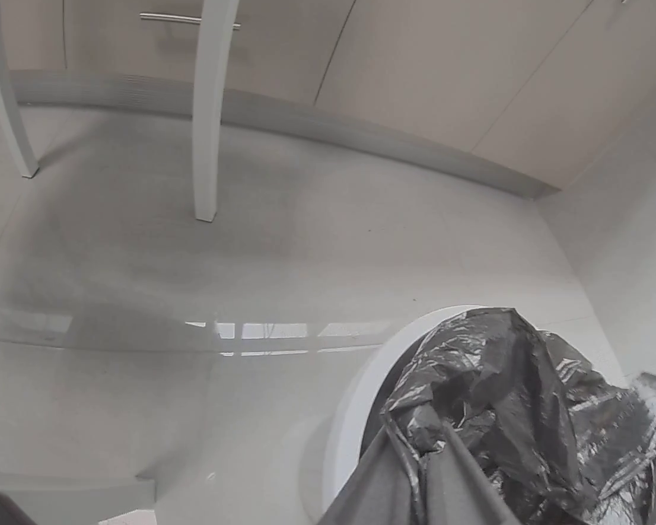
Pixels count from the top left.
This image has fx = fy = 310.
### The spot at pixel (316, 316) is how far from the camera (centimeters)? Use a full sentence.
Seen from the camera, the spot at pixel (316, 316) lies at a depth of 44.8 cm.

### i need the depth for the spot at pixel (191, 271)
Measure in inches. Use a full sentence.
Measured from the camera, the spot at pixel (191, 271) is 17.0 in away.

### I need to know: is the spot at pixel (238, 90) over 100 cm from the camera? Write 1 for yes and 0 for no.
0

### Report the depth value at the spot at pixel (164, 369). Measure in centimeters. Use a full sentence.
The camera sees the spot at pixel (164, 369) at a depth of 35.4 cm.

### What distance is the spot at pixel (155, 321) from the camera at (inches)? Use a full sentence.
The estimated depth of the spot at pixel (155, 321) from the camera is 15.0 in.

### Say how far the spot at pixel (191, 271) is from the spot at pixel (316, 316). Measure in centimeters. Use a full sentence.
The spot at pixel (191, 271) and the spot at pixel (316, 316) are 18.6 cm apart.

